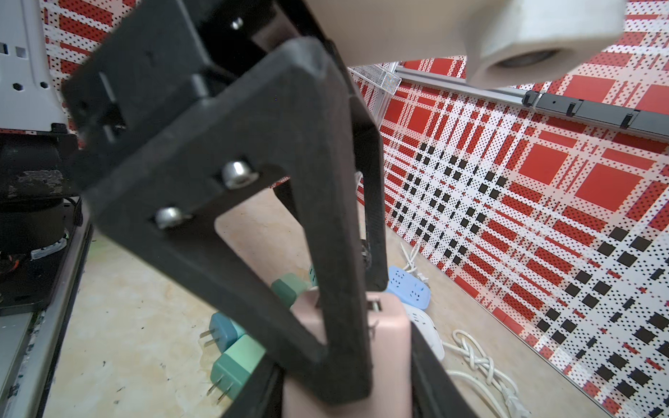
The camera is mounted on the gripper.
> Figure out whether the surface at (358, 317) or the surface at (54, 193) is nearer the camera. Format: JSON
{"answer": "surface at (358, 317)"}
> What's the depth to the surface at (534, 229) (cm)? Format: JSON
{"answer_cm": 55.7}
> I want the one farther from the camera, the surface at (119, 358) or the surface at (434, 232). Format: JSON
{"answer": "surface at (434, 232)"}
